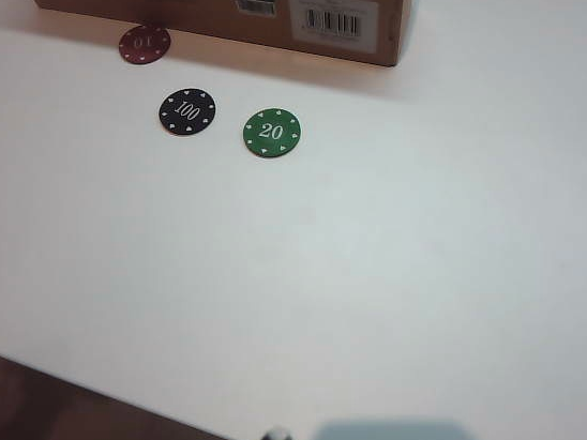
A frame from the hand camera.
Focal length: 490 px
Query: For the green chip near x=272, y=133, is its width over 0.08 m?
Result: Nope
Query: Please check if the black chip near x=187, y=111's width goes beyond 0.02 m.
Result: Yep
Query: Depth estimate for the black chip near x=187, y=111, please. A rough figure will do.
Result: 0.34 m
